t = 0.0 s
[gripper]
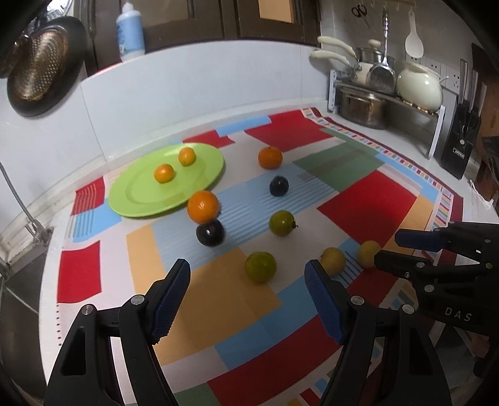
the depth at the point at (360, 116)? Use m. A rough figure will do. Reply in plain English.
It's about 0.48 meters away.

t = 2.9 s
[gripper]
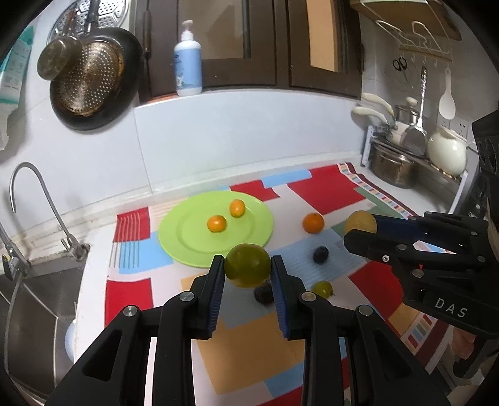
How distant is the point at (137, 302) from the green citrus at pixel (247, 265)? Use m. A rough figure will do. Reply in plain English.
Around 0.23 meters, point to point.

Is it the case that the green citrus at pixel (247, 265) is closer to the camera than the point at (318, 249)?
Yes

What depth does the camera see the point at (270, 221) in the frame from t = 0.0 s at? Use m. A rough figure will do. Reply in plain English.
I'd say 0.21 meters.

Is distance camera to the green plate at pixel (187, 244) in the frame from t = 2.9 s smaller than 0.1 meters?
No

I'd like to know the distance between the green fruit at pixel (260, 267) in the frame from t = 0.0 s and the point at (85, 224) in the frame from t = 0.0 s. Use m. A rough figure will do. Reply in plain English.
Estimated: 0.31 meters.

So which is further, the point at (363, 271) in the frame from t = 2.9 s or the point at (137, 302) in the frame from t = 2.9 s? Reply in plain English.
The point at (363, 271) in the frame from t = 2.9 s sits farther back.

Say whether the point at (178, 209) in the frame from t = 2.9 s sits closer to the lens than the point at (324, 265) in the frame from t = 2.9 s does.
No

